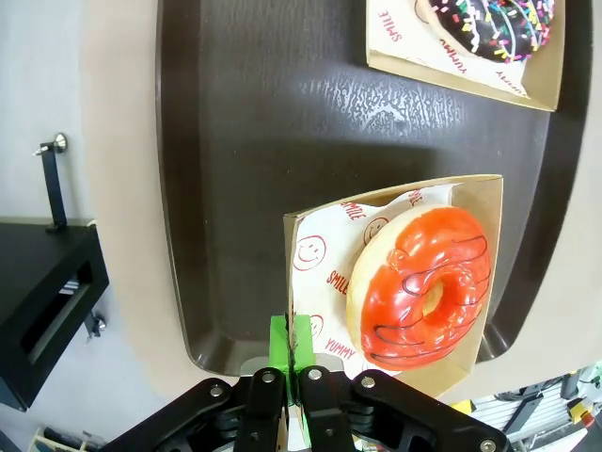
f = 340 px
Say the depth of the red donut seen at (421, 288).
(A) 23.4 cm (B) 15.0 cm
B
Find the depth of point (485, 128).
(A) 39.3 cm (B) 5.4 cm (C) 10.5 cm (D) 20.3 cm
D
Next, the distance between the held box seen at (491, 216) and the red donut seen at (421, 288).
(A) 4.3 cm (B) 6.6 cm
B
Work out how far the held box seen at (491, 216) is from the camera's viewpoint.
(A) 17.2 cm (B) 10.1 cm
A
